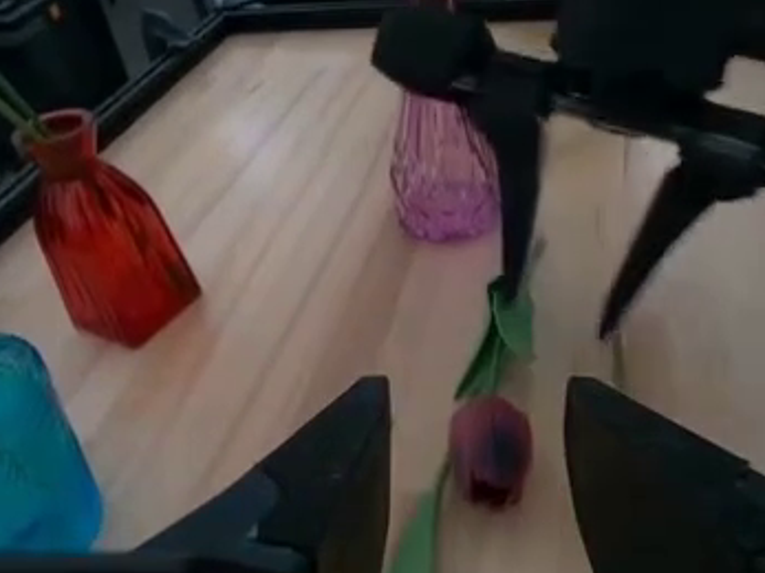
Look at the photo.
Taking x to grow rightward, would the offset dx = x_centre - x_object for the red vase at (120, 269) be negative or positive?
positive
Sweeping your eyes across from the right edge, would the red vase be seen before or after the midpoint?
after
